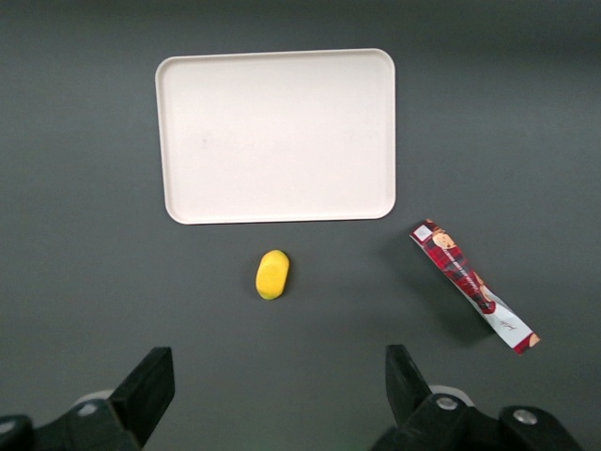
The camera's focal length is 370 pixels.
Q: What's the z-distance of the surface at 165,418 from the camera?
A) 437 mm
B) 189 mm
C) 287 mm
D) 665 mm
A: D
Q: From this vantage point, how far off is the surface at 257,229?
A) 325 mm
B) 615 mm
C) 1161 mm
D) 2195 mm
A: B
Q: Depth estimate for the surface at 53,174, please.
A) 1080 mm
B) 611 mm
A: B
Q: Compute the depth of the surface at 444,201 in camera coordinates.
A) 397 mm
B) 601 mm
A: B
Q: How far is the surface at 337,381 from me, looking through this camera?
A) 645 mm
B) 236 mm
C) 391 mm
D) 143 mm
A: A
